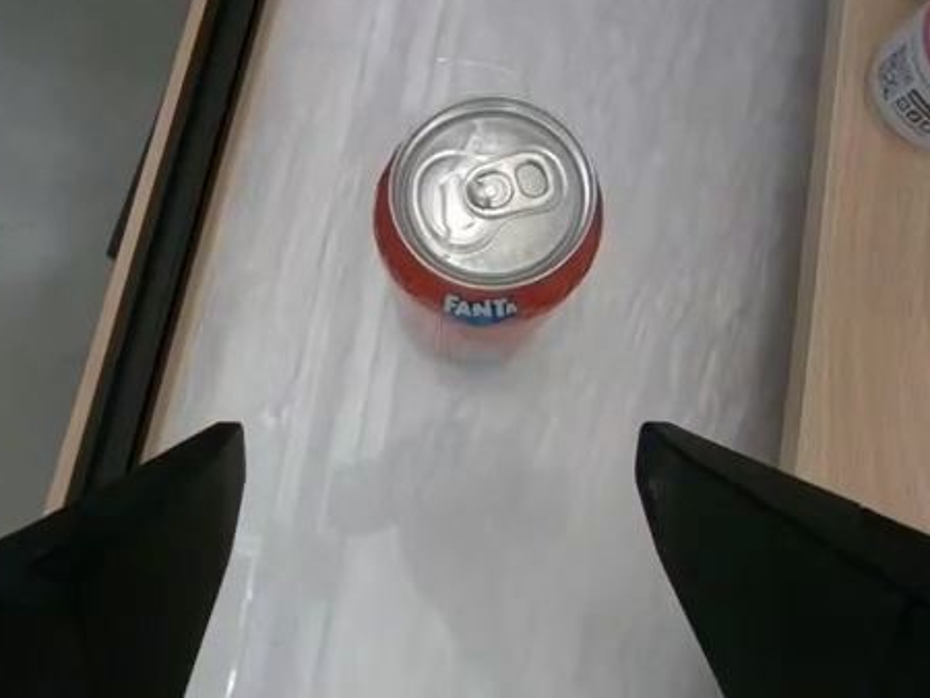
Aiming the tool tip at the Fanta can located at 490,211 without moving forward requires 0.020 m right and 0.026 m up.
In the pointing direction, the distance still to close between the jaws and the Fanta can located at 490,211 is 0.079 m.
